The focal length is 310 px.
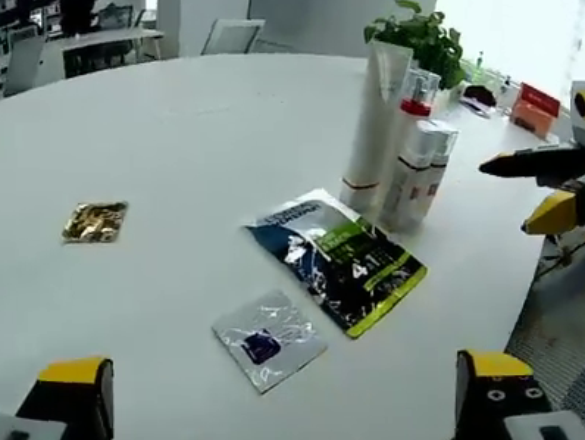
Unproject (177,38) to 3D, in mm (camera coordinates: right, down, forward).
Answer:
(-1038, -1644, 2339)

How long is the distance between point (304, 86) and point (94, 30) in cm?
361.5

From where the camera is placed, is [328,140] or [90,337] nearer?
[90,337]

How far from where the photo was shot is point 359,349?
0.723 ft

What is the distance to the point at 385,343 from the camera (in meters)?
0.23

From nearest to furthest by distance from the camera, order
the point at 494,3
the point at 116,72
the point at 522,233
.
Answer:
the point at 522,233
the point at 116,72
the point at 494,3

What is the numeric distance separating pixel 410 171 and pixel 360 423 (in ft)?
0.75

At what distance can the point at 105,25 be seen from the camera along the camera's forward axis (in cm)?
269.7

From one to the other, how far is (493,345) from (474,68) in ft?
5.90

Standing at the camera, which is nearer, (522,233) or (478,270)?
(478,270)

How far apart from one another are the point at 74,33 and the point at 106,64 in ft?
2.94

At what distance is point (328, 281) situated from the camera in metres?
0.27

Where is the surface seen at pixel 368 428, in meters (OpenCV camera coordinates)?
(0.052, 0.140, 0.170)

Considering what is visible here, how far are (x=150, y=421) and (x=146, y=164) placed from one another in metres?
0.33

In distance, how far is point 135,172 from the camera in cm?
36.5

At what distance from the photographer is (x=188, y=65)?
0.88m

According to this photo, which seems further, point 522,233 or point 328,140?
point 328,140

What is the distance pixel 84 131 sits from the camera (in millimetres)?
447

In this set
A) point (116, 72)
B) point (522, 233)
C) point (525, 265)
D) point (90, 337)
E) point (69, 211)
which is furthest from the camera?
point (116, 72)

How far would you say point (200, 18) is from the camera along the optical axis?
2.34 meters

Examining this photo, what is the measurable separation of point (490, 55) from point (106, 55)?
3728 millimetres

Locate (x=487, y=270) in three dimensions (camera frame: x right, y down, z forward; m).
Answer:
(0.227, 0.059, 0.307)

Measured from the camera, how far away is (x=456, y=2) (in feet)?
5.84
